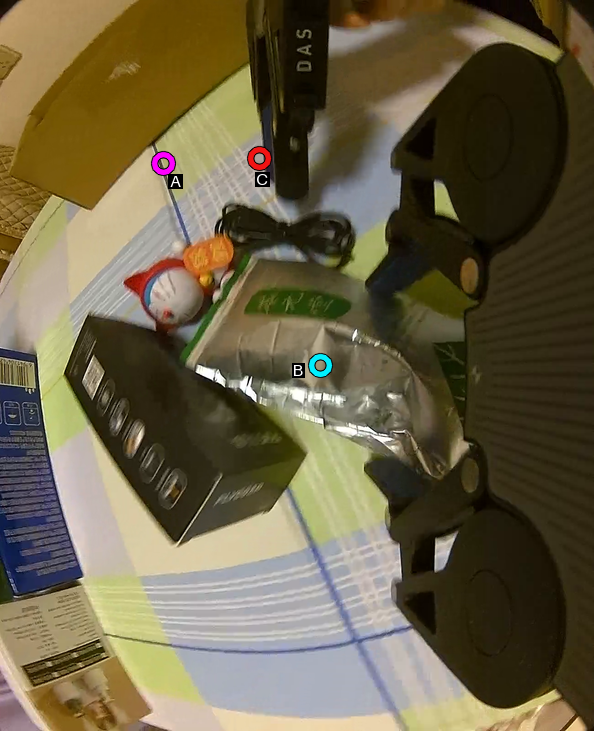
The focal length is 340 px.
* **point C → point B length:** 190 millimetres.
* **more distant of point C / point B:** Point C.
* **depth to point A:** 285 millimetres.
